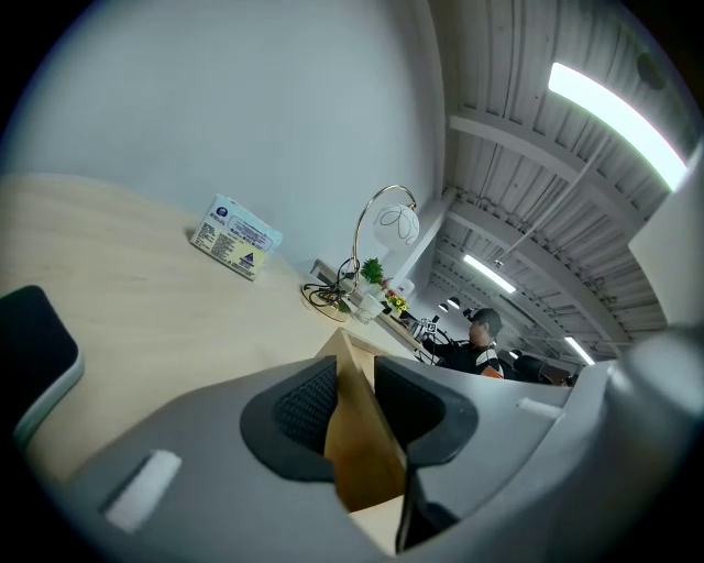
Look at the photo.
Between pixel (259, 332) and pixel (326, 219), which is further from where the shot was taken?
pixel (326, 219)
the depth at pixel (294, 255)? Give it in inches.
46.2
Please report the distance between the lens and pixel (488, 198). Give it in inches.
79.2
